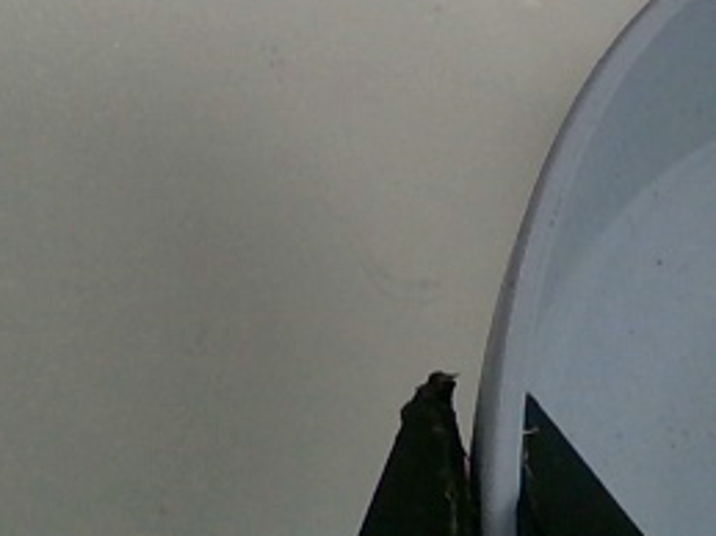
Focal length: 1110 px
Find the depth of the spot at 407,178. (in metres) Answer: 0.438m
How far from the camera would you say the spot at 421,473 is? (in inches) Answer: 3.4in
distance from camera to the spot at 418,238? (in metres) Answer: 0.429m
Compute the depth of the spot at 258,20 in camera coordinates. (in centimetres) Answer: 44.1cm
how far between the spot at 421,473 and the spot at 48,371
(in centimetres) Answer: 28.3cm
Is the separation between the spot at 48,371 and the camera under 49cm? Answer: yep
